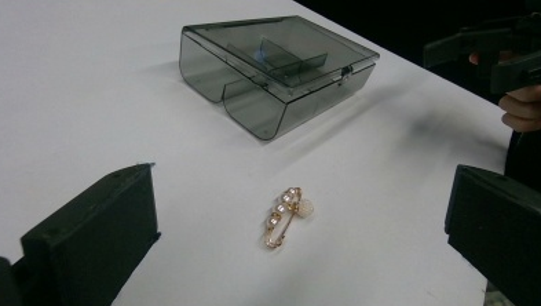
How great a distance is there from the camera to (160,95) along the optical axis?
0.865ft

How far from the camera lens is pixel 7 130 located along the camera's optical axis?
19.4 cm

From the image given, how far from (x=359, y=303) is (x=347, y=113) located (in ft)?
0.691

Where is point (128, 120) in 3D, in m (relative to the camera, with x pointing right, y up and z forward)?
(-0.109, 0.025, 0.230)

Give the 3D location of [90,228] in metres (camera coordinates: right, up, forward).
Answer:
(-0.038, -0.016, 0.062)

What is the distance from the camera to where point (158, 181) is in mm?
197

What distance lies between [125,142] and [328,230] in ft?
0.510

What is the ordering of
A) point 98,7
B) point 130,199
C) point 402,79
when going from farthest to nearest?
point 402,79
point 98,7
point 130,199

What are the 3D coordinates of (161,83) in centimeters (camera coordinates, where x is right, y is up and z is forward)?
(-10.0, 6.4, 27.7)

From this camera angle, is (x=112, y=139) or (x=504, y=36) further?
(x=504, y=36)

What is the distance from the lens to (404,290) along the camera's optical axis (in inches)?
7.35

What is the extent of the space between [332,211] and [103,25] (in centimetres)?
31.5

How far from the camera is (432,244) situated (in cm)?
22.2

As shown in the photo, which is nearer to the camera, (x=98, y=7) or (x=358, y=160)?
(x=358, y=160)

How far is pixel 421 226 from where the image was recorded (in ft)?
0.764

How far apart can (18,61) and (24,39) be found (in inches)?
1.55

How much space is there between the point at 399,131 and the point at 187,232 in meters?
0.262

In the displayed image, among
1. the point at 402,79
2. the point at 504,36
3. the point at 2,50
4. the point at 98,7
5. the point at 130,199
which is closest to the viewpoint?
the point at 130,199

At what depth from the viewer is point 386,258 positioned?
0.660ft

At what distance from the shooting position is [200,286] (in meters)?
0.156

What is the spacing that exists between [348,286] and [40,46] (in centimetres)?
32.4

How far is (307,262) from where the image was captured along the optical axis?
0.183 metres

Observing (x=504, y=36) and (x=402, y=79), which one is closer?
(x=504, y=36)
